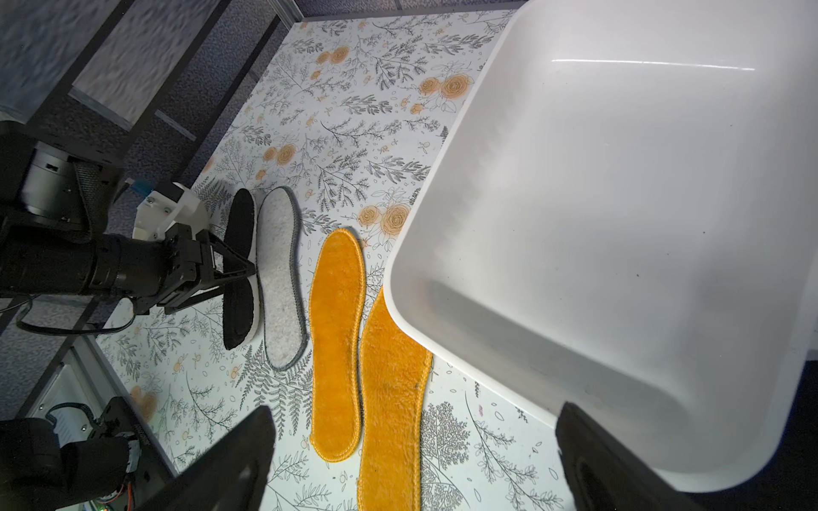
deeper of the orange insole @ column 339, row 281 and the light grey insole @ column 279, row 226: the light grey insole
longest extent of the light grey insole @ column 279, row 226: 255 millimetres
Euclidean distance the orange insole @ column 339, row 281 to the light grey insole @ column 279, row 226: 146 millimetres
